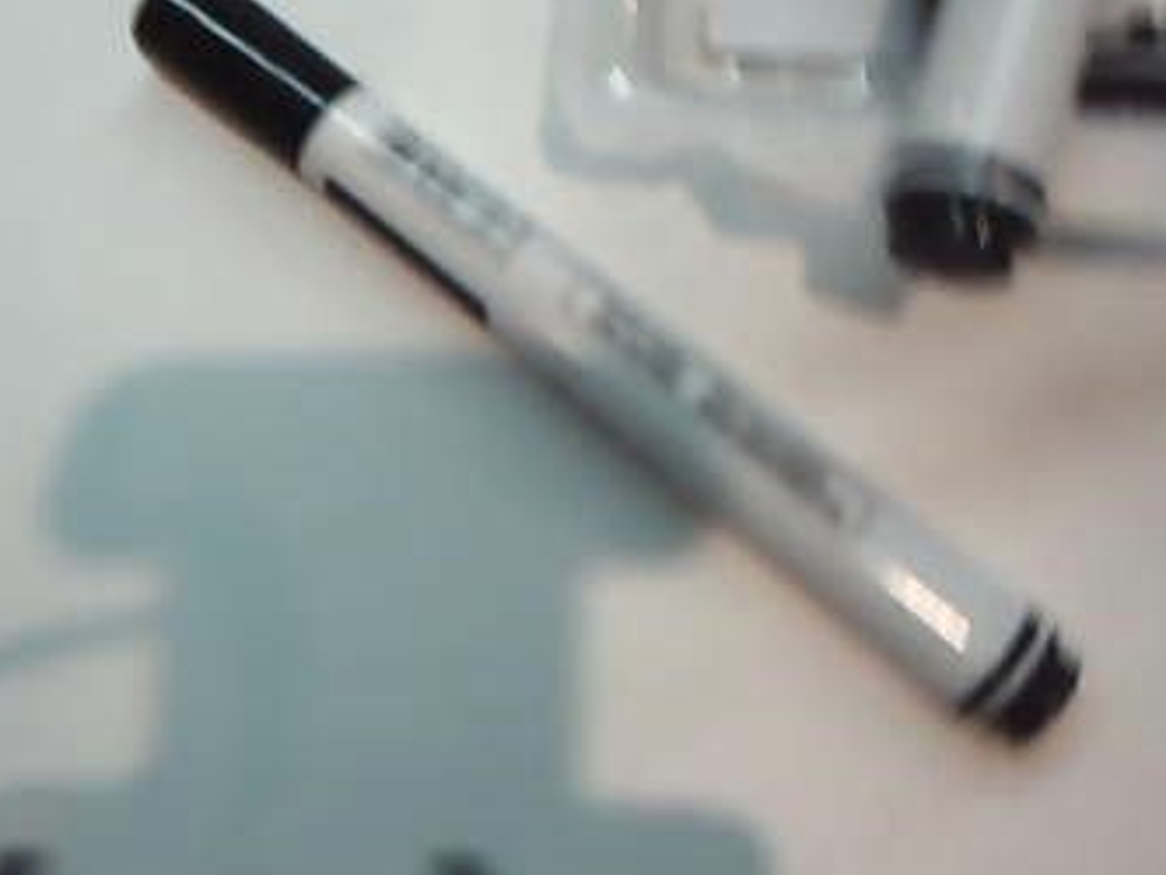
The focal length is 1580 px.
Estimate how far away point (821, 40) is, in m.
0.21
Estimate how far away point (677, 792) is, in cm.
19.7
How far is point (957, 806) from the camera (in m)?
0.19
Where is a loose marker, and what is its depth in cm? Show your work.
Position in the image: (604, 355)
Opposite edges: (567, 397), (638, 306)
Span in pixels = √((638 - 567)² + (397 - 306)²) = 115 px
Physical span ≈ 1.5 cm
Distance = focal length · physical span / span in pixels = 1580 · 1.5 / 115 = 20.6 cm
